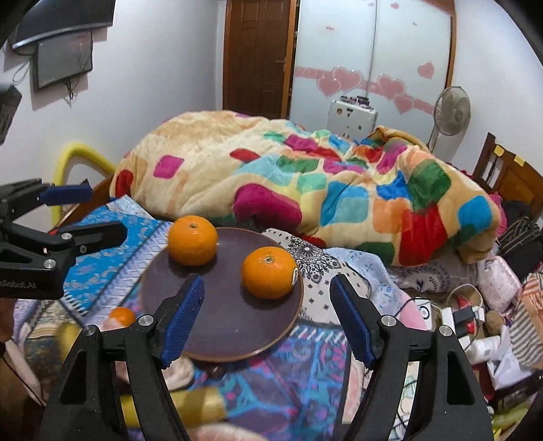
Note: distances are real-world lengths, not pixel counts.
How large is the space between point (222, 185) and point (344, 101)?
145.6cm

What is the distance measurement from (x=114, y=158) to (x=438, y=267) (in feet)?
5.977

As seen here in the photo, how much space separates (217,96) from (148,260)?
2748 millimetres

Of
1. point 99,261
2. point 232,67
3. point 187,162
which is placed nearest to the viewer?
point 99,261

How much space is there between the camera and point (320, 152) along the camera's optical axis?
0.826 meters

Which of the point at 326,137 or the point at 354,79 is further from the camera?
the point at 354,79

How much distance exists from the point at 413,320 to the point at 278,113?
2517 mm

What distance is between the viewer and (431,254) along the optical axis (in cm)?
39.7

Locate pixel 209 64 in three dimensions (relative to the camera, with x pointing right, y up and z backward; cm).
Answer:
(-72.1, 187.6, -198.6)

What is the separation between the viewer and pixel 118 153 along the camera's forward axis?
3.925 ft

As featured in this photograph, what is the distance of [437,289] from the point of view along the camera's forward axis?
0.441 meters

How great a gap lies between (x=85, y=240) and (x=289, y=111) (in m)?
2.047

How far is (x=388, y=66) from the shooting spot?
1287 millimetres

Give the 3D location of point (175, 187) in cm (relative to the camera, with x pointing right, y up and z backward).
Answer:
(-25.3, 9.0, -52.2)

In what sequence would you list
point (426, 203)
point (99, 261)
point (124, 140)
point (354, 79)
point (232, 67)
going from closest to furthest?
point (99, 261) < point (426, 203) < point (124, 140) < point (354, 79) < point (232, 67)

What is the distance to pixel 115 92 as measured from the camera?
966mm

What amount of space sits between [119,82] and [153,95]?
0.414 m

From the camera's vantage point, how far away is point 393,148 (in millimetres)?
689

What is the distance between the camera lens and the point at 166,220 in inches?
20.67

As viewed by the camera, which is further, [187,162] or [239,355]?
[187,162]

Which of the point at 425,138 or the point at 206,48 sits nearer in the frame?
the point at 425,138

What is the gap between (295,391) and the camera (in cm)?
15.7

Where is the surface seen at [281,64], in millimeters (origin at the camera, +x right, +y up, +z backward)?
(126, 1795, -1985)
